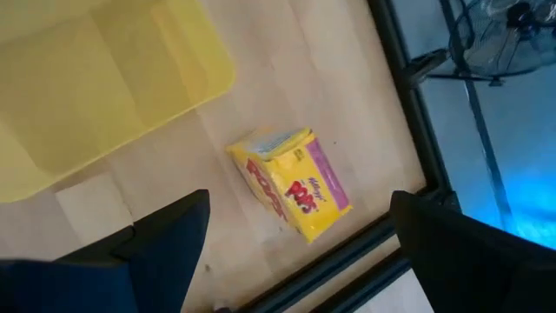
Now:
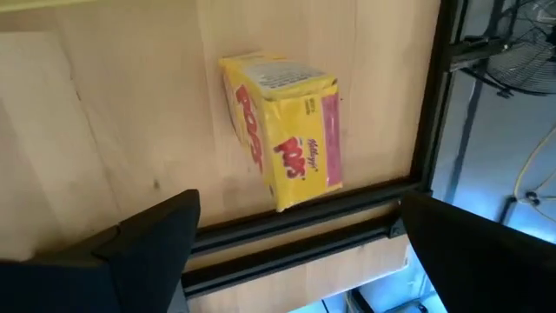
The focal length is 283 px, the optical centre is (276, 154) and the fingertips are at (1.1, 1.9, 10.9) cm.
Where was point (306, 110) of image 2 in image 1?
[298, 158]
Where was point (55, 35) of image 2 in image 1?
[108, 175]
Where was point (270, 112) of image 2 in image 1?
[272, 169]
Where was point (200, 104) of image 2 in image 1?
[222, 187]
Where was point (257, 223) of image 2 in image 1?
[305, 276]
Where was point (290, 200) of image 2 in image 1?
[315, 232]
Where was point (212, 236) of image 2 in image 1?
[269, 302]
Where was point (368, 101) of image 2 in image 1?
[357, 136]
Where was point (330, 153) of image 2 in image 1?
[329, 183]
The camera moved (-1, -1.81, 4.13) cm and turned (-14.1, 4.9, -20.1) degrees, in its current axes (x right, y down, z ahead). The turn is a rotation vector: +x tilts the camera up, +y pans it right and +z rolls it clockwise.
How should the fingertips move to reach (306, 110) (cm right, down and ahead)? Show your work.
Match in image 1: (298, 158)
Lens distortion: small
Corrected for the turn = (298, 158) rotated by (14.1, -4.9, 20.1) degrees = (284, 92)
Shift in x = 284 - 306 = -22 px
Pixels from centre = 284 - 276 = 8 px
Depth = (focal length * move right - pixels from centre * move ahead) / shift = (283 * (-1) - 8 * 4.13) / (-22) = (-283 - 33.04) / (-22) = -316.04 / (-22) = 14.4 cm
Right of the camera = (x - centre x) * depth / focal length = (306 - 276) * 14.4 / 283 = 1.5 cm
Down from the camera = (y - centre y) * depth / focal length = (110 - 154) * 14.4 / 283 = -2.2 cm
From the fingertips = (right, down, depth) - fingertips = (1.5, -2.2, 14.4) - (1.1, 1.9, 10.9) = (0.4, -4.1, 3.5) cm
Between the fingers? no
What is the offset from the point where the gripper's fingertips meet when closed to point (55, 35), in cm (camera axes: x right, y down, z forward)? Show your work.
Match in image 1: (108, 175)
Lens distortion: small
Corrected for the turn = (108, 175) rotated by (14.1, -4.9, 20.1) degrees = (82, 35)
Shift in x = 82 - 55 = 27 px
Pixels from centre = 82 - 276 = -194 px
Depth = (focal length * move right - pixels from centre * move ahead) / shift = (283 * (-1) - (-194) * 4.13) / 27 = (-283 - (-801.22)) / 27 = 518.22 / 27 = 19.2 cm
Right of the camera ~ -15.2 cm
Down from the camera ~ -8.2 cm
From the fingertips = (right, down, depth) - fingertips = (-15.2, -8.2, 19.2) - (1.1, 1.9, 10.9) = (-16.3, -10.1, 8.3) cm
Between the fingers? no
